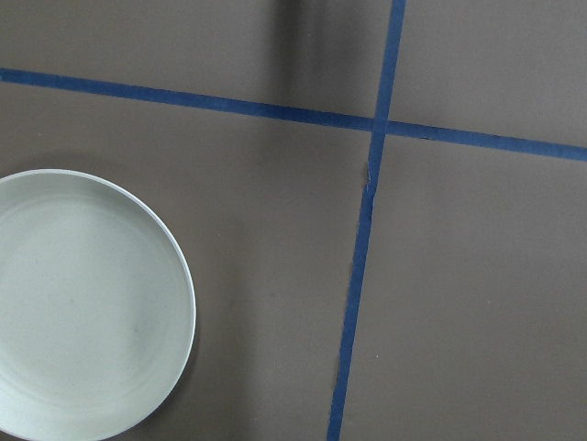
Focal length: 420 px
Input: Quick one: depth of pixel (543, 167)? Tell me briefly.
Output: Roughly 31.9cm.
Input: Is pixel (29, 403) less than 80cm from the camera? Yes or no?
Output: yes
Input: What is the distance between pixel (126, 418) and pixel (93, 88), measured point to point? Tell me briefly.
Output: Just about 25.0cm.
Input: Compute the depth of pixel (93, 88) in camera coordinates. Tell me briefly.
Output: 31.9cm, roughly.
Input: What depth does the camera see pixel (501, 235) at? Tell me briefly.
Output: It's 32.3cm away.
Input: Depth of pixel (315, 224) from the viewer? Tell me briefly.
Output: Somewhere near 32.5cm.
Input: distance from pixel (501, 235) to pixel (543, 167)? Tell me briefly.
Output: It's about 5.9cm.
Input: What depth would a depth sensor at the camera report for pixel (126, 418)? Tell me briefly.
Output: About 31.9cm from the camera.
